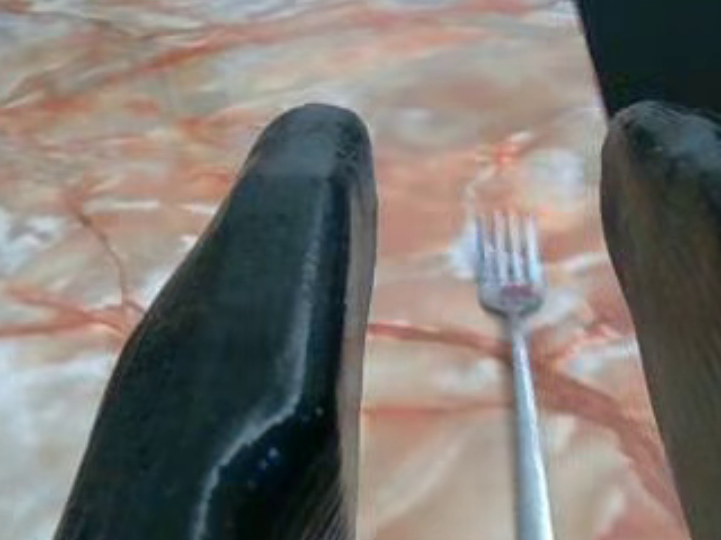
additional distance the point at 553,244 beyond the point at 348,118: 9.4 inches
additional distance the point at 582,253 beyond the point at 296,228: 10.0 inches
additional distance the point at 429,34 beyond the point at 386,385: 9.9 inches
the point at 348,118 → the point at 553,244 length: 9.8 inches
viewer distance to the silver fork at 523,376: 10.7 inches
